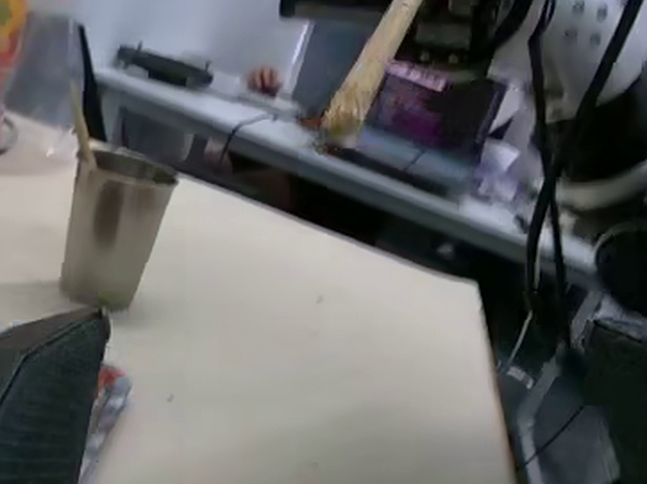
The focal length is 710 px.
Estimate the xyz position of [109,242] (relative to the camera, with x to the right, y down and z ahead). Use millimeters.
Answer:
(-130, 0, 419)

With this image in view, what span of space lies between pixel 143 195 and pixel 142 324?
0.079 metres

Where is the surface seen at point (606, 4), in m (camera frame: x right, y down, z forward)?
(0.131, -0.110, 0.337)

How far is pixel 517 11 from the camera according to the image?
27.8 cm

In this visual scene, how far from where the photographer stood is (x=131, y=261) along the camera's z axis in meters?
0.428

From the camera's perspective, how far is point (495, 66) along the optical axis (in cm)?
30.3

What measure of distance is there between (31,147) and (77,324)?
632 millimetres

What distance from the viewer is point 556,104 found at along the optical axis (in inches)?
14.02

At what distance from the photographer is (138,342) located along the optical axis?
40.2cm

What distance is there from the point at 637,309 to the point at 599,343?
36.8 centimetres

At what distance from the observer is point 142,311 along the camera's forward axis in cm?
43.8

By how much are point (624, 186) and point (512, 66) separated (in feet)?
0.379

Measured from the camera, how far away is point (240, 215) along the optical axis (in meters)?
0.704

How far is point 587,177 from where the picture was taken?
390mm

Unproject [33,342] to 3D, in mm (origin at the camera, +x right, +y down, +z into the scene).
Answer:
(-33, 11, 77)

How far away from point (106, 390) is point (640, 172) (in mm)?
297

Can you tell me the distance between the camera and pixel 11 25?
0.584 meters

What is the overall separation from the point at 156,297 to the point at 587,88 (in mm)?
289
